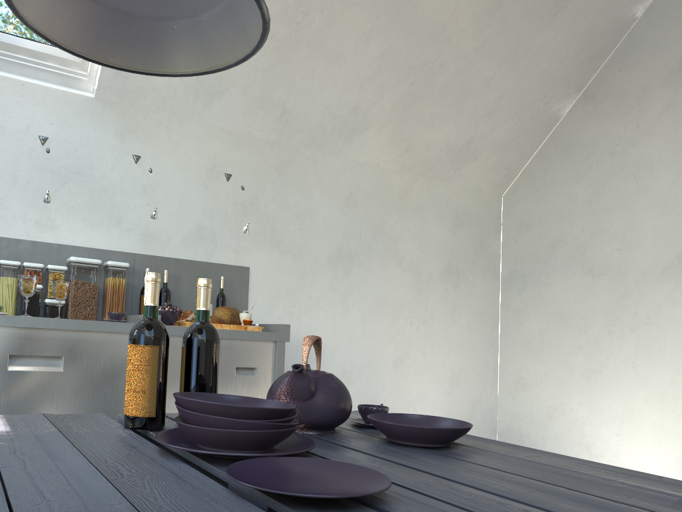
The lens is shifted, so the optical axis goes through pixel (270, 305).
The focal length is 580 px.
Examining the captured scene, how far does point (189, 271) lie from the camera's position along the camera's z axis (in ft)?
11.9

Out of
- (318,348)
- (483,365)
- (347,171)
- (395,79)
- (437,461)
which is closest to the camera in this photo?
(437,461)

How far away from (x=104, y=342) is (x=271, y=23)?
2073 mm

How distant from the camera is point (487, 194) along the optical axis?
4.95 meters

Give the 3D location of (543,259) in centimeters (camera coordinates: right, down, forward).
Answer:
(219, -37, 464)

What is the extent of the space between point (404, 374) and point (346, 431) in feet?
10.3

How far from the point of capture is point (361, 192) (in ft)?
14.2

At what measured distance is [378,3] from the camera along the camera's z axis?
3.49 meters

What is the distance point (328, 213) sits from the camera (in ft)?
13.7

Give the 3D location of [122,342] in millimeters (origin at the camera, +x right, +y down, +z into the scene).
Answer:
(-730, 181, 2890)

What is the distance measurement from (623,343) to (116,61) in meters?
4.07

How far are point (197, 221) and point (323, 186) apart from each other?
1015 mm

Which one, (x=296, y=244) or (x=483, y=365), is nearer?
(x=296, y=244)

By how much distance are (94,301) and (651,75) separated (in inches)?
158

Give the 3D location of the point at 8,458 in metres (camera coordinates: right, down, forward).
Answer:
(-0.42, 0.24, 0.93)

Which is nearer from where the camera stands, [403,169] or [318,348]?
[318,348]

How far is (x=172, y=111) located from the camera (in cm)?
361

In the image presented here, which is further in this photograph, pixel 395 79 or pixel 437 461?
pixel 395 79

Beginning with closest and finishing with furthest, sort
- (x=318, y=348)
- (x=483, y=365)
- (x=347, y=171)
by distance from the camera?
(x=318, y=348) → (x=347, y=171) → (x=483, y=365)

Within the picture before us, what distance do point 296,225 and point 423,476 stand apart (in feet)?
10.4

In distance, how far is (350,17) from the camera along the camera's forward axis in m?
3.50

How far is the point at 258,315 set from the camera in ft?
12.7

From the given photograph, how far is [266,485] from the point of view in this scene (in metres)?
0.80
